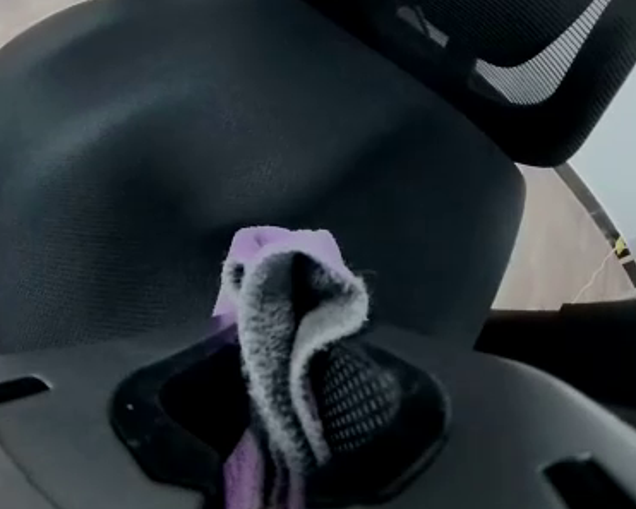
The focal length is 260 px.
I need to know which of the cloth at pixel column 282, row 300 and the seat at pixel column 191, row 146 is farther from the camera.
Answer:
The seat
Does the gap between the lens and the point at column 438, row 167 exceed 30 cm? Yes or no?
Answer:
No
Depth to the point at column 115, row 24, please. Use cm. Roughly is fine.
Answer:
About 14 cm
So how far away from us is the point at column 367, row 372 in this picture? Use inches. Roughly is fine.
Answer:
About 3 in
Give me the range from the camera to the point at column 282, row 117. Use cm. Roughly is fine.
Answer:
About 17 cm
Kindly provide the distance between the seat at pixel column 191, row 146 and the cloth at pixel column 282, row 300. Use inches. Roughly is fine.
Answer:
About 5 in
